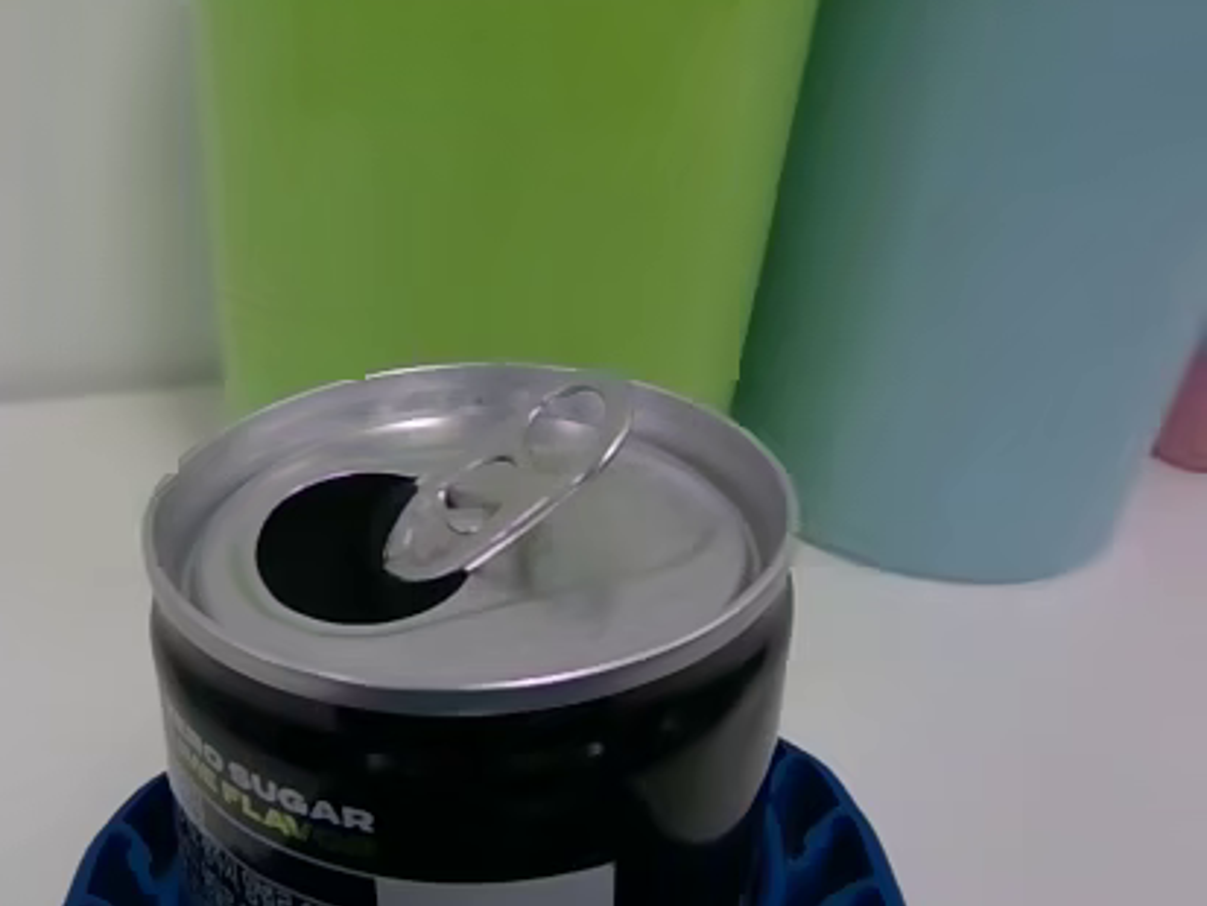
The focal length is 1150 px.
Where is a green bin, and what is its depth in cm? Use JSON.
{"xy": [433, 51], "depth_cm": 23.4}
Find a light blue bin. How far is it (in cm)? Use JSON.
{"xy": [989, 246], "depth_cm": 31.2}
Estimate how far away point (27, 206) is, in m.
0.393
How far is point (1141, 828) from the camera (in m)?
0.290
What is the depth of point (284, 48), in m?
0.244
